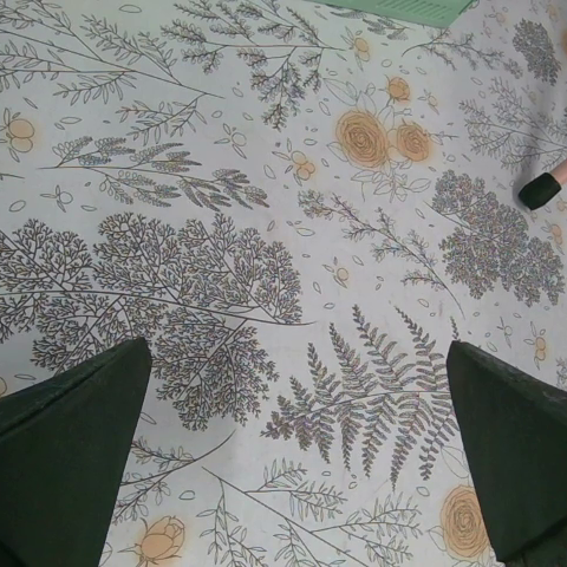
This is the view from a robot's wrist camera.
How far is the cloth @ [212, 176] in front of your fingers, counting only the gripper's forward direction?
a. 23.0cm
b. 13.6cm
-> b
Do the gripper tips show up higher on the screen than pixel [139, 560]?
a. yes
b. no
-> a
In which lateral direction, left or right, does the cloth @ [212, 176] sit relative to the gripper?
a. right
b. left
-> b
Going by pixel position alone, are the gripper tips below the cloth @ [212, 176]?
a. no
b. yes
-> b
